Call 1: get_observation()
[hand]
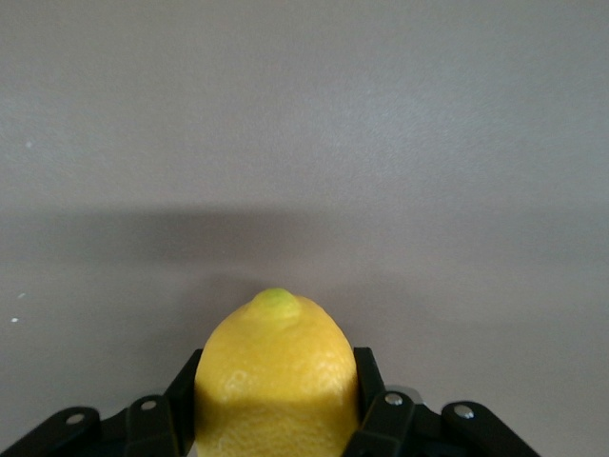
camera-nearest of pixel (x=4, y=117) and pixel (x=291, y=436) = pixel (x=291, y=436)
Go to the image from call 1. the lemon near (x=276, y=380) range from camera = 11.4 centimetres
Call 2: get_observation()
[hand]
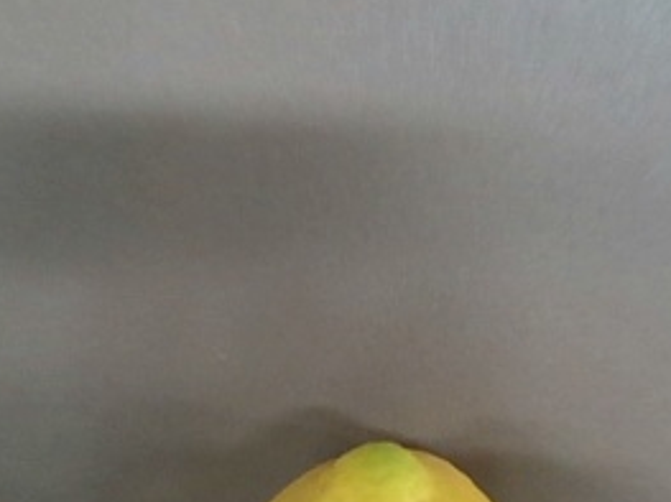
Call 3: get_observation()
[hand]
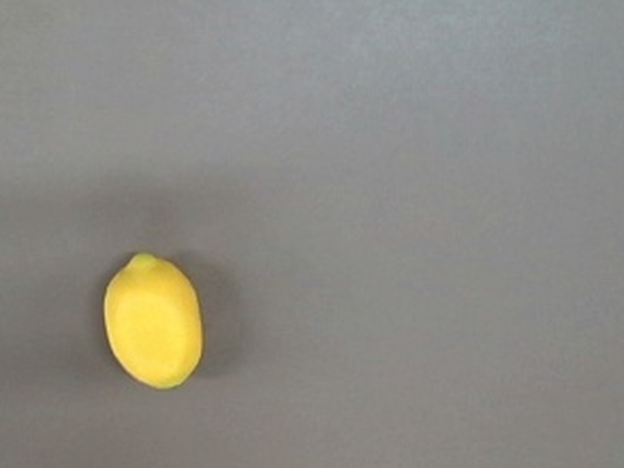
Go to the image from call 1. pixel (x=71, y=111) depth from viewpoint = 18.8 centimetres
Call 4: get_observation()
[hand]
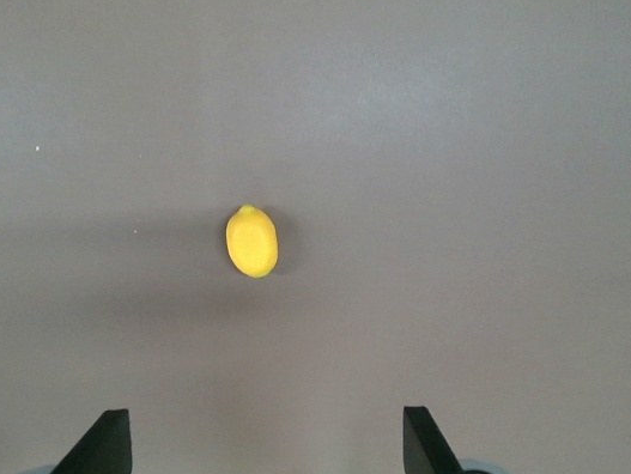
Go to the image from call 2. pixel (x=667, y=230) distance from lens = 19.5 centimetres
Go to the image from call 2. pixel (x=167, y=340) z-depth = 20.7 centimetres
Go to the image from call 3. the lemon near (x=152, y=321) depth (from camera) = 51.3 centimetres
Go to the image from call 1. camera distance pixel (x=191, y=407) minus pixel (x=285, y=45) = -5.9 centimetres
